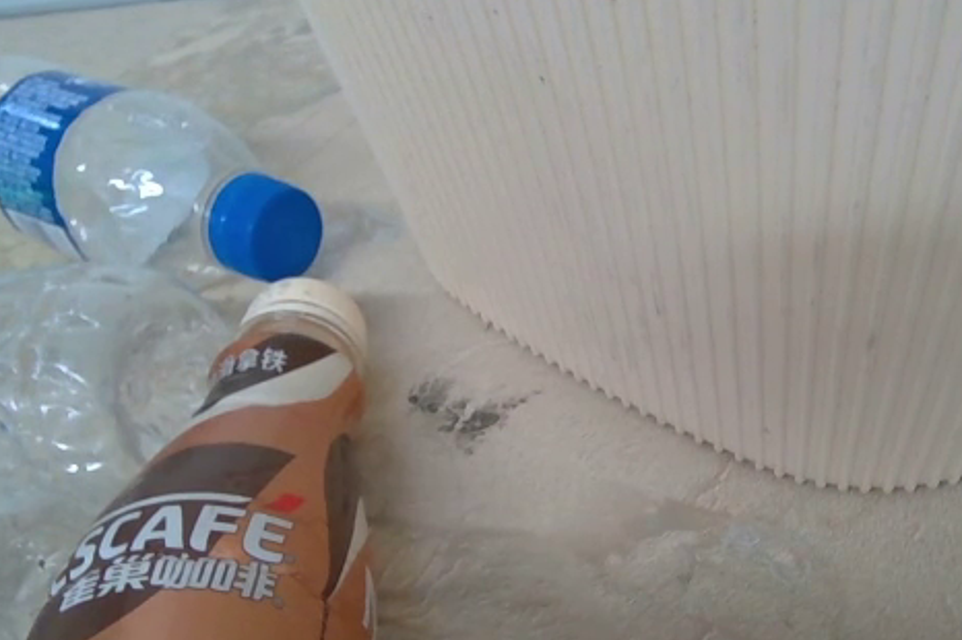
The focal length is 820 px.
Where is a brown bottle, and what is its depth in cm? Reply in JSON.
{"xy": [228, 605], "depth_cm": 12.3}
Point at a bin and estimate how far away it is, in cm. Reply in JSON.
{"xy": [775, 172], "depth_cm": 11.8}
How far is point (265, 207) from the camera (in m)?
0.232
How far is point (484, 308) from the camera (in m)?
0.225
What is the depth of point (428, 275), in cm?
25.3
